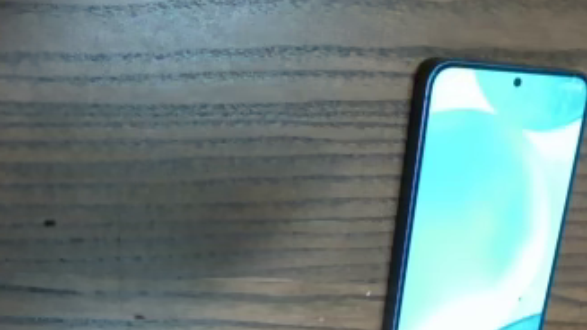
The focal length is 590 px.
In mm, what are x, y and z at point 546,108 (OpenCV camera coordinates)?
(93, -21, 206)

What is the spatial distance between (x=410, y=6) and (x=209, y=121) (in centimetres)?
7.4

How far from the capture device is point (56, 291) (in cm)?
17.1

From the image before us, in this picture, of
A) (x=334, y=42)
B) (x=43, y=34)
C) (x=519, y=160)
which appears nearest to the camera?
(x=43, y=34)

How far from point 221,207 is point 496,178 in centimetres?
9.9

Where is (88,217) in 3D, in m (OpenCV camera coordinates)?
(-0.057, 0.015, 0.169)

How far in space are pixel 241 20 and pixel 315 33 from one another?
0.023 m

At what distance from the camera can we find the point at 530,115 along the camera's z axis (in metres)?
0.204

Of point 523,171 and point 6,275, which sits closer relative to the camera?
point 6,275

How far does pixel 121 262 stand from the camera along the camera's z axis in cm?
17.5

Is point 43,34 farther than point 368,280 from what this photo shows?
No

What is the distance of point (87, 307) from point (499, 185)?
14.3 centimetres

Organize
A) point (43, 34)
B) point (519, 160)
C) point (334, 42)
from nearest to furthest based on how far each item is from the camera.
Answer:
point (43, 34)
point (334, 42)
point (519, 160)

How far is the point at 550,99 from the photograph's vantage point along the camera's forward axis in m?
0.206

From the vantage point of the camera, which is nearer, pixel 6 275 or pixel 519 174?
pixel 6 275

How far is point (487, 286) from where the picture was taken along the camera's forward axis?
0.716 feet

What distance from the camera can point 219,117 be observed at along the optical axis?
0.573 ft

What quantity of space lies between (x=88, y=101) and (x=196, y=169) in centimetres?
3.5

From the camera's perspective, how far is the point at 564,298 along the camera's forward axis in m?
0.251

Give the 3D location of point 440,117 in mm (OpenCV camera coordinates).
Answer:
(49, -16, 192)

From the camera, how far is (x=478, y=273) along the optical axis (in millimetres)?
215

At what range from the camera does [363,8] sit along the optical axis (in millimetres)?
182
